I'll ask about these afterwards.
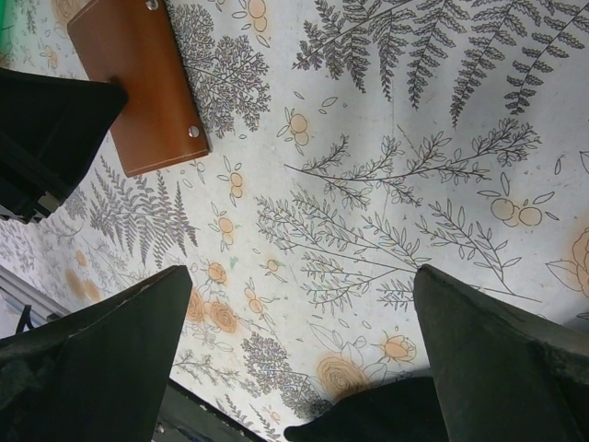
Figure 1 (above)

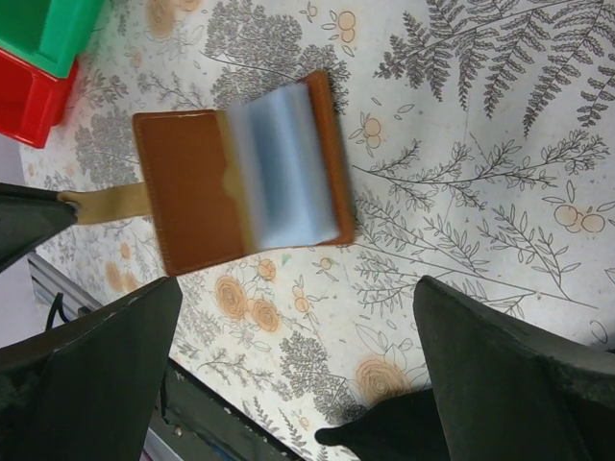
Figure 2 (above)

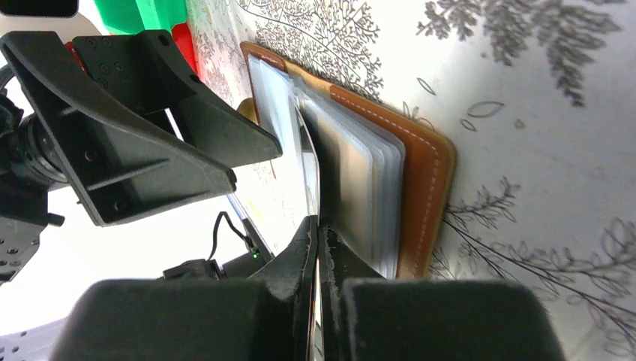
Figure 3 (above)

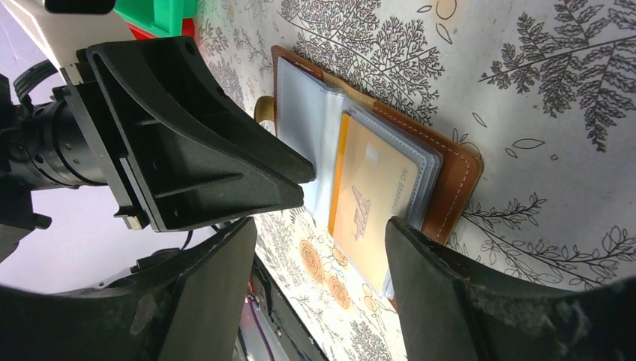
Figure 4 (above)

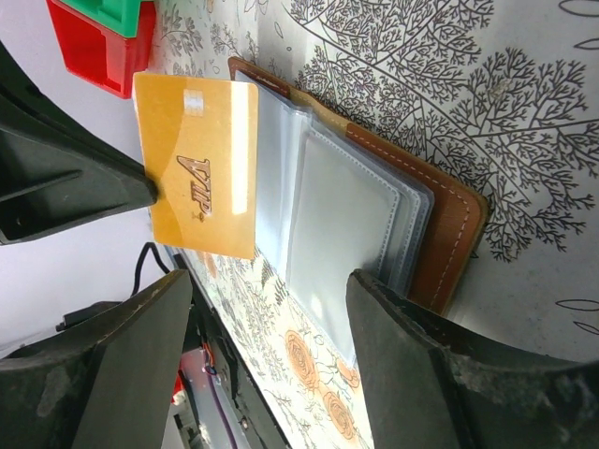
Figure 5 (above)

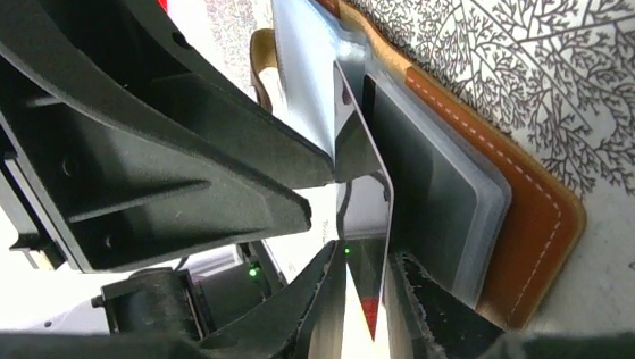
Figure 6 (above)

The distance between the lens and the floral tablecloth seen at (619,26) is 7.0cm.
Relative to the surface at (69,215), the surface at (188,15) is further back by 32.7cm.
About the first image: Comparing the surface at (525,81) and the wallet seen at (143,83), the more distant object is the wallet seen at (143,83).
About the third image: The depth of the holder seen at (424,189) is 9.8cm.
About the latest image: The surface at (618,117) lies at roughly 7.5cm from the camera.
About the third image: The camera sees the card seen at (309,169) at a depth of 15.9cm.
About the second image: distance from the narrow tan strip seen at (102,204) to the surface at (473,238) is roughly 20.4cm
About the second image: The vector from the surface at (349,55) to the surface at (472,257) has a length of 12.9cm.
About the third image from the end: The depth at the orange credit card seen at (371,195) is 16.1cm.
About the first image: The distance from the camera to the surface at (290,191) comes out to 22.5cm.
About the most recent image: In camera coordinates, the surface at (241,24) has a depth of 29.7cm.
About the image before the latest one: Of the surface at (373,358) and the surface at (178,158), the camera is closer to the surface at (373,358).
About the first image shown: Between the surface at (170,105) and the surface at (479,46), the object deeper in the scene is the surface at (170,105).
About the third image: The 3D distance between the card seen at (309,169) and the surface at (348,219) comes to 3.8cm.
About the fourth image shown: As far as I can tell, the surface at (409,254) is 10.6cm from the camera.
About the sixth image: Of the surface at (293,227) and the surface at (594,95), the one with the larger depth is the surface at (293,227).
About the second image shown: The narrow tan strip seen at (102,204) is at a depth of 23.5cm.
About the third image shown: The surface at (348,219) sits 13.3cm from the camera.
